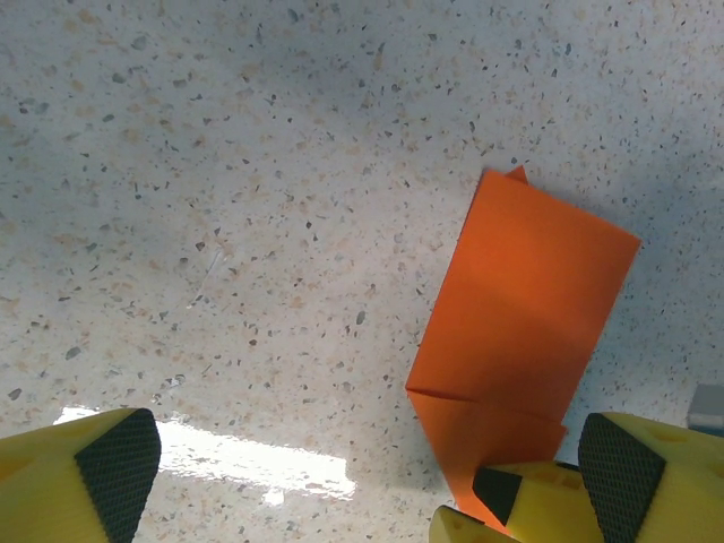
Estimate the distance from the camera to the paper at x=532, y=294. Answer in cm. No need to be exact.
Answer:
20
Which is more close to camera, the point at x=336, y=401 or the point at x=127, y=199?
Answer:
point at x=127, y=199
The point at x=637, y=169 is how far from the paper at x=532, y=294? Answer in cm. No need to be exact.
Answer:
9
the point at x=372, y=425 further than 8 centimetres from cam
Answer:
yes
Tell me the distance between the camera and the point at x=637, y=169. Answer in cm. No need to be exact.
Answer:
22
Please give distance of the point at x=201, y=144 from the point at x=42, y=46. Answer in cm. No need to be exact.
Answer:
5
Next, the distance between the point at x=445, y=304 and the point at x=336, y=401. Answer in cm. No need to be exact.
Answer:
6
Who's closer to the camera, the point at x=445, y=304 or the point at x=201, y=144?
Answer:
point at x=201, y=144
